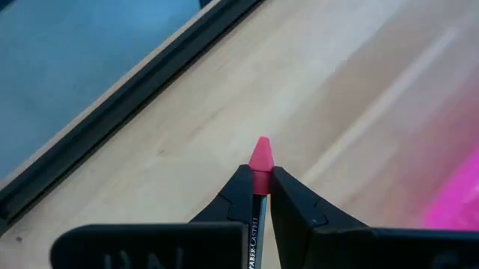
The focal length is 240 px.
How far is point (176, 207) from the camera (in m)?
0.210
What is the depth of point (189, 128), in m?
0.220
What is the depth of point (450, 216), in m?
0.209
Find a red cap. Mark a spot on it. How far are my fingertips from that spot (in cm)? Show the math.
Where the fingertips would meet: pixel (264, 179), depth ≈ 11.0 cm
Red cap: pixel (262, 163), depth ≈ 10.3 cm
Ahead = object depth - fingertip depth = 10.3 - 11.0 = -0.7 cm
Right of the fingertips ≈ -0.1 cm
Down from the fingertips ≈ -0.8 cm
Distance = √(ahead² + right² + down²) = √((-0.7)² + (-0.1)² + (-0.8)²) = 1.1 cm
